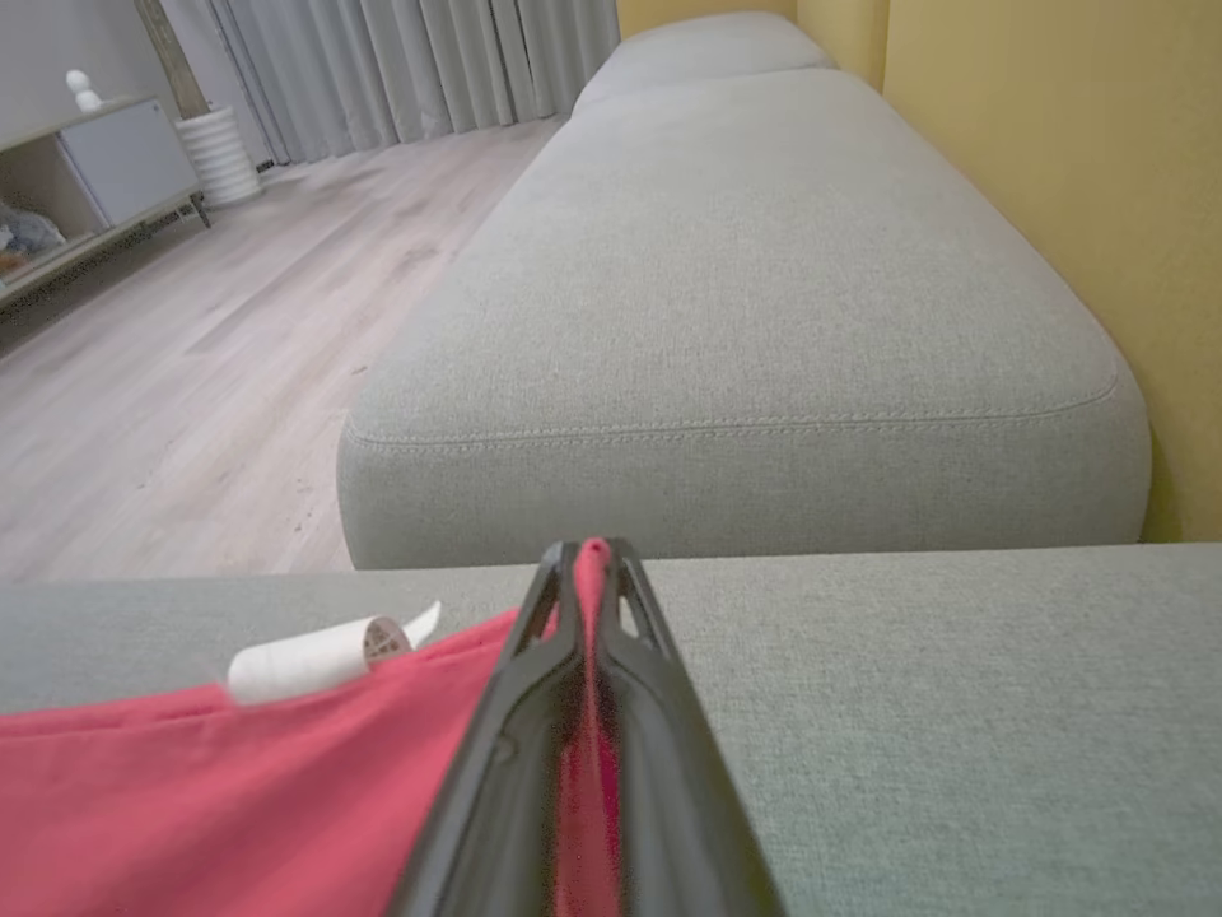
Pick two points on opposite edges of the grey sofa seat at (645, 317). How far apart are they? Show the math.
True span ≈ 49.8 cm
Endpoints: (408, 325), (1080, 303)
Span in the image = sqrt((1080 - 408)^2 + (325 - 303)^2) = 672 px
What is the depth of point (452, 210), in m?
2.105
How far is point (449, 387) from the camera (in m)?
0.450
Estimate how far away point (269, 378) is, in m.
1.345
